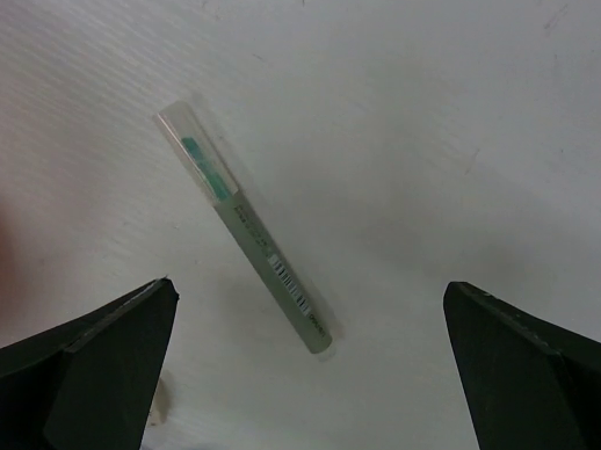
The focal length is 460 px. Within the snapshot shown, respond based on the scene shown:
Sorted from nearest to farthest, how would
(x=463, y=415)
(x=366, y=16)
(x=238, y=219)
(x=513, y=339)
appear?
(x=513, y=339) → (x=366, y=16) → (x=238, y=219) → (x=463, y=415)

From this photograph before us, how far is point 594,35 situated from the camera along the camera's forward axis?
15.6 cm

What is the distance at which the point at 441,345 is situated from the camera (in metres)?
0.201

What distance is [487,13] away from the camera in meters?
0.154

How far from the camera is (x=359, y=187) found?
6.90 inches

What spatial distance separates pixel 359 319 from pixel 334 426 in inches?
2.34

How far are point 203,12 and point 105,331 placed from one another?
0.110 metres

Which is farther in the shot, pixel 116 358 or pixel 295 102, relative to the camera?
pixel 295 102

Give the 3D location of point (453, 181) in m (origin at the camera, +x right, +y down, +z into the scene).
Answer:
(0.059, -0.017, 0.175)

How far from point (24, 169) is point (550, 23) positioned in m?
0.198

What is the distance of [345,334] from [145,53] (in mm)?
136

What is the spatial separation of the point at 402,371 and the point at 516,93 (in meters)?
0.126

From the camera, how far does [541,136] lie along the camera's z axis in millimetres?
169

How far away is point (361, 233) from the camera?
182mm

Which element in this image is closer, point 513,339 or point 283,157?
point 513,339

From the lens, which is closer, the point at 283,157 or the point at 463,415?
the point at 283,157

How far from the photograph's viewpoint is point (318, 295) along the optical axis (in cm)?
19.2

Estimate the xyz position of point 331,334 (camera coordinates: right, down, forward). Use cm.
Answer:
(1.3, 4.8, 19.8)

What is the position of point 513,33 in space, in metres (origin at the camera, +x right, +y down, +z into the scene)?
(0.074, -0.067, 0.156)

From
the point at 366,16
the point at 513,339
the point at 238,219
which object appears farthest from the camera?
the point at 238,219

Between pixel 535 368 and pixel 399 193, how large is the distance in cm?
9.8

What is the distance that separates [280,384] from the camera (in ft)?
0.681

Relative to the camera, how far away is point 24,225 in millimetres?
180
